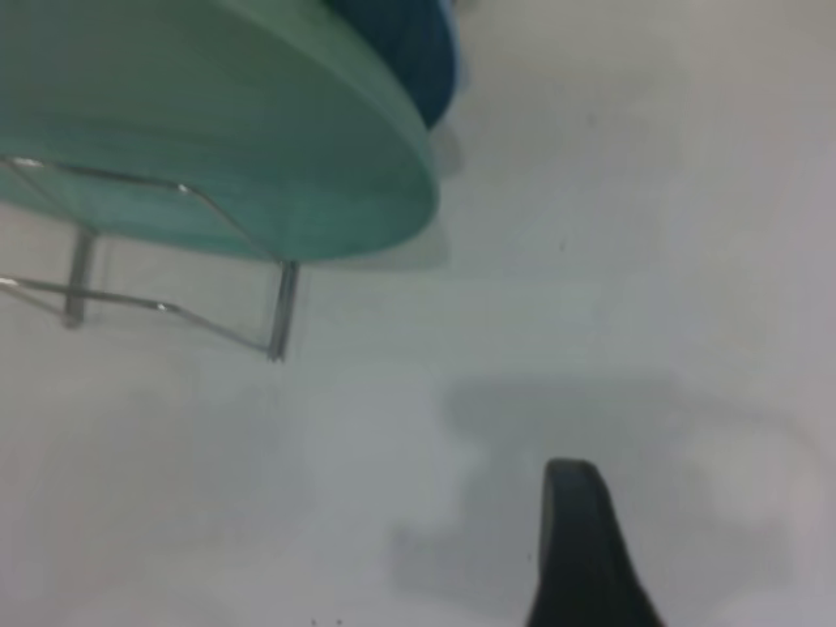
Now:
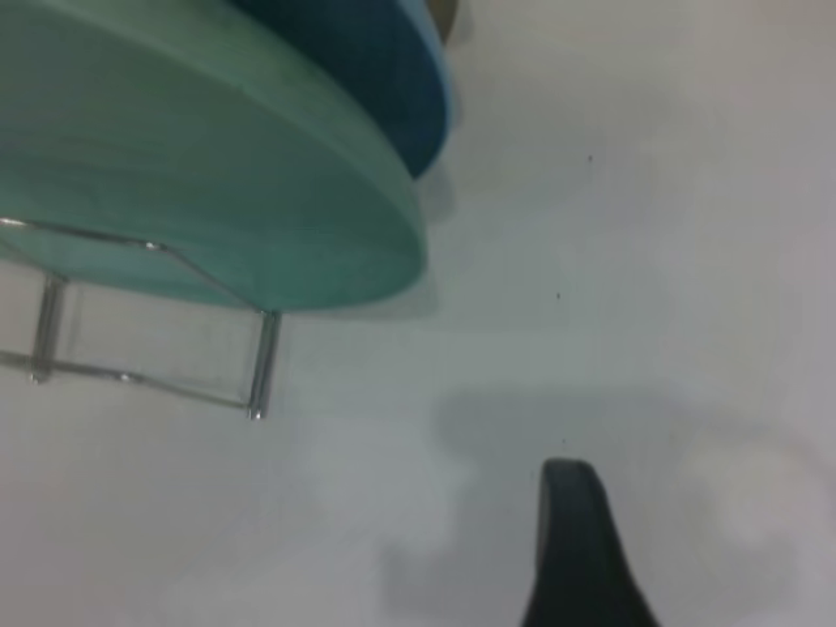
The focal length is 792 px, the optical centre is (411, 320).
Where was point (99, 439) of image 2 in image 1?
[129, 379]
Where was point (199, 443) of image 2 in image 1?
[222, 383]
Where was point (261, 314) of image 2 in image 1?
[281, 264]
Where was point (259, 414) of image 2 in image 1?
[279, 358]
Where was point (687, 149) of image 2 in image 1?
[684, 113]
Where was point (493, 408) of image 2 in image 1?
[496, 354]
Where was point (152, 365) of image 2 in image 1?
[178, 310]
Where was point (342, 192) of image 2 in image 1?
[365, 133]
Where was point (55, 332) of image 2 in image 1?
[87, 279]
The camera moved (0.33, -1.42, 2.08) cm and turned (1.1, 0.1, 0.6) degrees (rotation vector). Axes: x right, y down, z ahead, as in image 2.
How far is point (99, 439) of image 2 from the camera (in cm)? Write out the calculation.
Same point in image 1: (129, 379)
Lens distortion: small
With the camera's turn undone = (129, 379) rotated by (-1.1, -0.1, -0.6) degrees = (128, 397)
Disparity in y = 397 - 439 = -42 px
Pixels from centre = 397 - 320 = 77 px
Depth = (focal length * move down - pixels from centre * move ahead) / disparity = (792 * (-1.42) - 77 * 2.08) / (-42) = (-1124.64 - 160.16) / (-42) = -1284.8 / (-42) = 30.6 cm
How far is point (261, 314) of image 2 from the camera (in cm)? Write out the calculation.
Same point in image 1: (281, 264)
Lens distortion: small
With the camera's turn undone = (281, 264) rotated by (-1.1, -0.1, -0.6) degrees = (279, 281)
Disparity in y = 281 - 314 = -33 px
Pixels from centre = 281 - 320 = -39 px
Depth = (focal length * move down - pixels from centre * move ahead) / disparity = (792 * (-1.42) - (-39) * 2.08) / (-33) = (-1124.64 - (-81.12)) / (-33) = -1043.52 / (-33) = 31.6 cm
